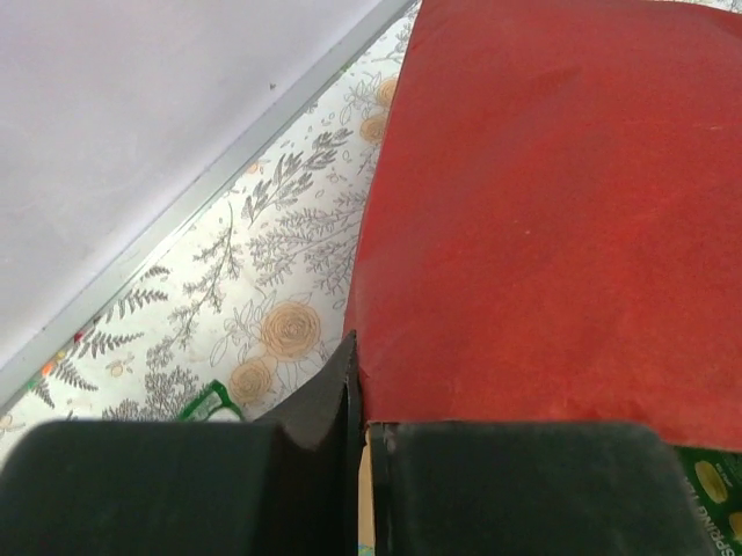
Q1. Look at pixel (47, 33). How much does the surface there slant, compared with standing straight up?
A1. 1°

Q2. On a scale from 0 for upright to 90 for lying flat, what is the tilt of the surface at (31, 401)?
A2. 90°

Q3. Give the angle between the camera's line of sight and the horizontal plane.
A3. 66°

